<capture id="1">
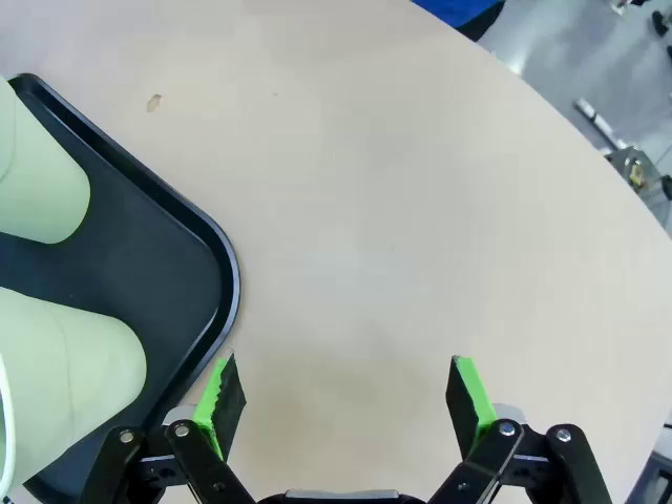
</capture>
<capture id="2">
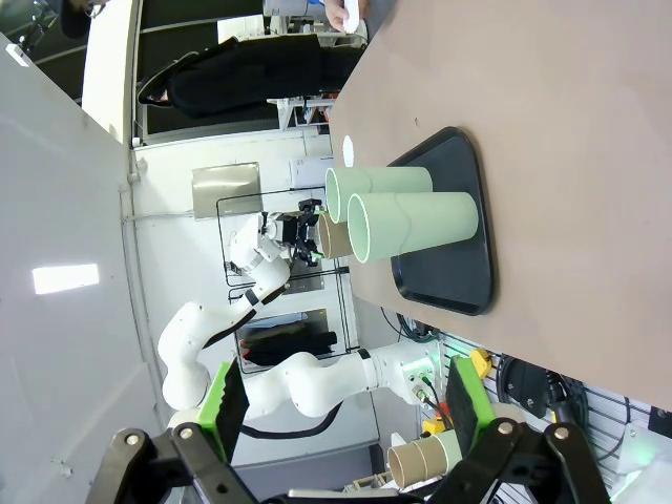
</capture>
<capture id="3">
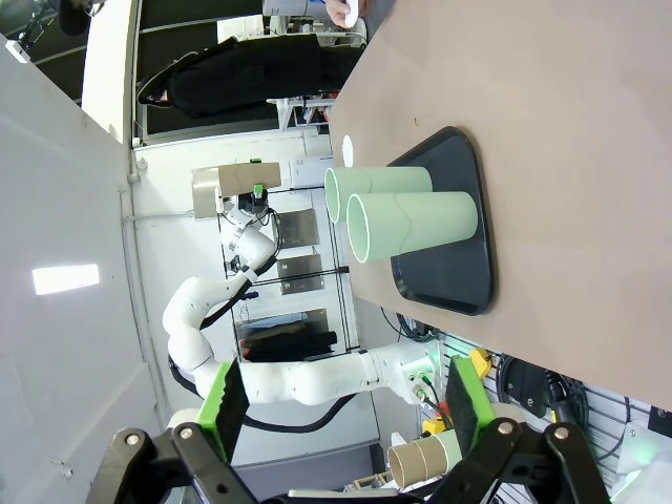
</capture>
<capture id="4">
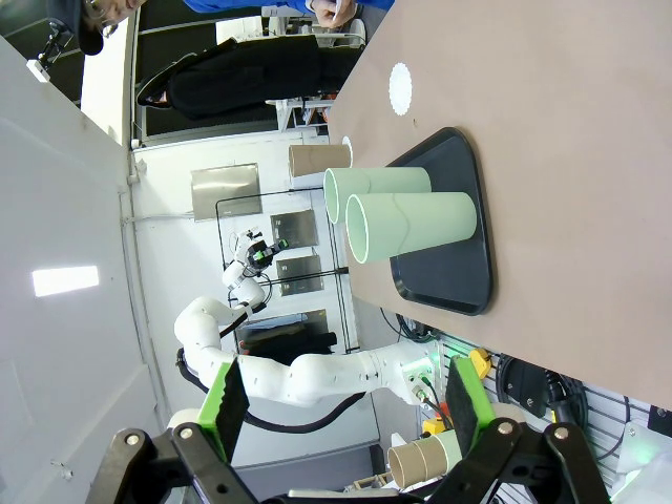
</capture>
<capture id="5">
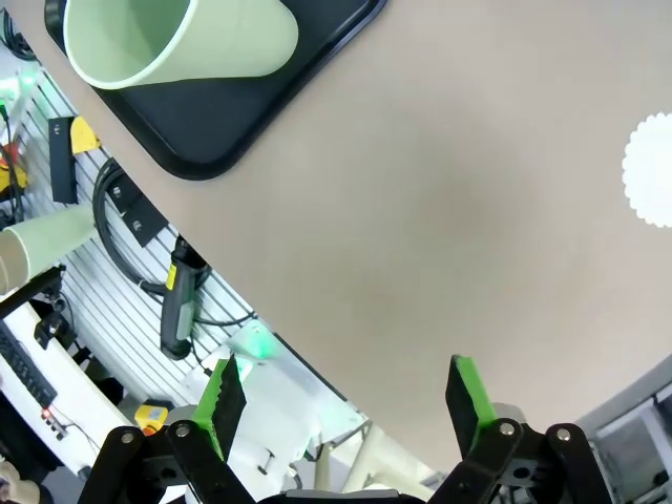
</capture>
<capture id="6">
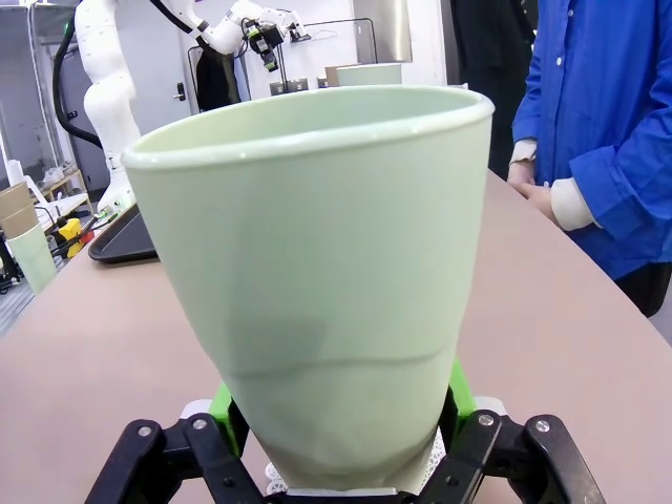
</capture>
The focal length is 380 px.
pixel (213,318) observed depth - 7.1 cm.
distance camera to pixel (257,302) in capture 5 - 35.7 cm.
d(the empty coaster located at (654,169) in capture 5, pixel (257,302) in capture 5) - 37.9 cm.
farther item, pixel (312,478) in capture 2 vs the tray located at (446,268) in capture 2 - Pixel (312,478) in capture 2.
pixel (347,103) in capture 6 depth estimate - 11.6 cm.
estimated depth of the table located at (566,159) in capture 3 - 31.5 cm.
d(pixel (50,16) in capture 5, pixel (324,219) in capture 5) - 39.1 cm.
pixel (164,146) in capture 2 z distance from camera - 400.8 cm.
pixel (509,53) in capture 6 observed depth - 177.7 cm.
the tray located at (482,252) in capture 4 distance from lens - 46.7 cm.
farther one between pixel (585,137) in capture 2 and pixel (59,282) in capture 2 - Pixel (59,282) in capture 2.
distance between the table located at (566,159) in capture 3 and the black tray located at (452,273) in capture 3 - 28.4 cm.
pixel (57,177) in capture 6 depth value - 255.8 cm.
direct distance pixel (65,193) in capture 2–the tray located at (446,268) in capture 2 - 295.5 cm.
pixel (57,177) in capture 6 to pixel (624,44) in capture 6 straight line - 356.1 cm.
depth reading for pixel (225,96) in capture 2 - 222.8 cm.
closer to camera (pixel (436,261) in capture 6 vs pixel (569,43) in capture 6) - Pixel (436,261) in capture 6.
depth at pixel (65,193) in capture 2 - 239.1 cm.
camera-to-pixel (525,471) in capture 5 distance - 8.8 cm.
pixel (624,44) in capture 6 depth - 34.6 cm.
